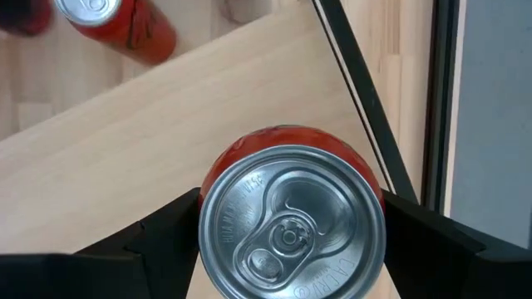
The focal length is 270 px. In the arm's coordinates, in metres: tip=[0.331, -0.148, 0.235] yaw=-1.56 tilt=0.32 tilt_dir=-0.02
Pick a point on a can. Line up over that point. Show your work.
Can: at (293, 227)
Going straight down, the gripper lands at: (289, 196)
Offset right in the image ≈ -0.002 m
Offset up in the image ≈ -0.004 m
Image right, in the arm's axes = (cos(yaw), sin(yaw)) = (cos(-1.56), sin(-1.56)) = (0.011, -1.000)
Image up, in the arm's axes = (-sin(yaw), cos(yaw)) = (1.000, 0.011)
Move = offset right · image right + offset up · image up = -0.002 · (0.011, -1.000) + (-0.004) · (1.000, 0.011) = (-0.004, 0.002) m
Target = tip + move = (0.331, -0.148) + (-0.004, 0.002) = (0.327, -0.146) m
Distance to move = √((-0.004)² + 0.002²) = 0.004 m
Already lined up (within 0.02 m)? 0.004 < 0.02, so yes
